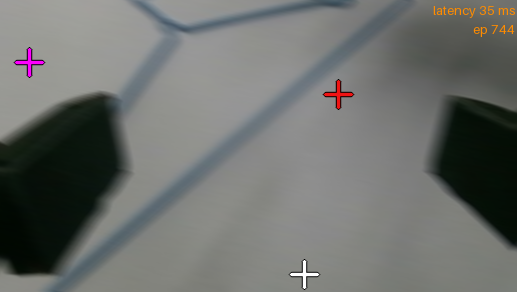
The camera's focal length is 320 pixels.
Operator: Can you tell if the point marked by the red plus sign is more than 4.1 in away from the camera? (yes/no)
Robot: yes
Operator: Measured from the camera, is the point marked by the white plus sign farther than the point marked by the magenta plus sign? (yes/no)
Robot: no
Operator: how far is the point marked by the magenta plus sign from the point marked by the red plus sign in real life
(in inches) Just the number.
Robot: 8.8
